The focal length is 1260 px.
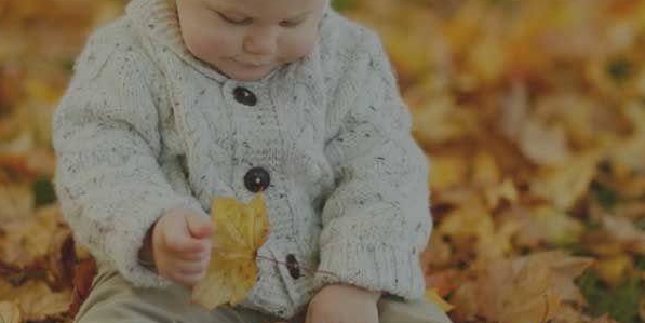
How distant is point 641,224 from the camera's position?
119 inches

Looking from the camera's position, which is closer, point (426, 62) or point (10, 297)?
point (10, 297)

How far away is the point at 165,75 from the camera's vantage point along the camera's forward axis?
2151 mm

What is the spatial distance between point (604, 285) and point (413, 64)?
1.30 metres

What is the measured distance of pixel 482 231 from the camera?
2813 millimetres

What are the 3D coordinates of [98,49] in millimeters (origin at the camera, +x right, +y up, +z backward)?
(-394, 198, -2216)

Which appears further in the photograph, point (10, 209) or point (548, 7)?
point (548, 7)

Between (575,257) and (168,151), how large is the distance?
3.19ft

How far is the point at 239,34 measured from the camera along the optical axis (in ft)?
6.75

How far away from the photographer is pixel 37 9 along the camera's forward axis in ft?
13.9

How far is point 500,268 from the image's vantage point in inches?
100

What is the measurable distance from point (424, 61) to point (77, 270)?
1.77m

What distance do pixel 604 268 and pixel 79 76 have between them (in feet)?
4.05

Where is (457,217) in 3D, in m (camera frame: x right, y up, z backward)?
(0.31, -0.13, -2.89)

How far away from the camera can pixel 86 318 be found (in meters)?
2.05

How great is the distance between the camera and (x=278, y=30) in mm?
2061

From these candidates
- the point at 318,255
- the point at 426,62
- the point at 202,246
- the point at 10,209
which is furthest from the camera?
the point at 426,62

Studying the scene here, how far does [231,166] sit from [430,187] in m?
0.97

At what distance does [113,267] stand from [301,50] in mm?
483

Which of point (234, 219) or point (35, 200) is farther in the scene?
point (35, 200)

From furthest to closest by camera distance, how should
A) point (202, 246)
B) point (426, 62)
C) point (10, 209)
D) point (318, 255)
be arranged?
point (426, 62)
point (10, 209)
point (318, 255)
point (202, 246)

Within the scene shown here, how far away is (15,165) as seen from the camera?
3045mm

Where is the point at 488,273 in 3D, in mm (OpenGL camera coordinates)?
(336, -227, -2553)
